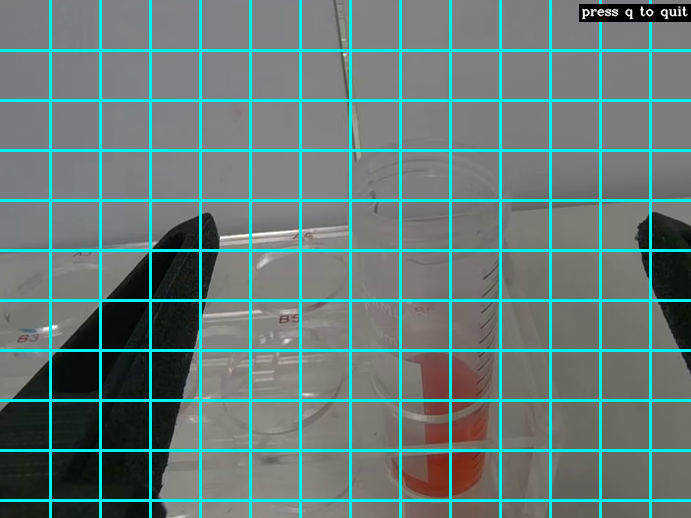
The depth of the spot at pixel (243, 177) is 29.6 centimetres.
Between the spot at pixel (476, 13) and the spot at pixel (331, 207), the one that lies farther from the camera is the spot at pixel (331, 207).
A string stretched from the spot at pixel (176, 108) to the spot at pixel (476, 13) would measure 15.2 centimetres.
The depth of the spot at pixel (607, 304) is 24.0 centimetres.
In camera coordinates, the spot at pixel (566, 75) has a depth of 25.5 centimetres.
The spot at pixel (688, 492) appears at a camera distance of 17.6 centimetres.
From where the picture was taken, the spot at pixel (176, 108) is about 27.1 centimetres away.
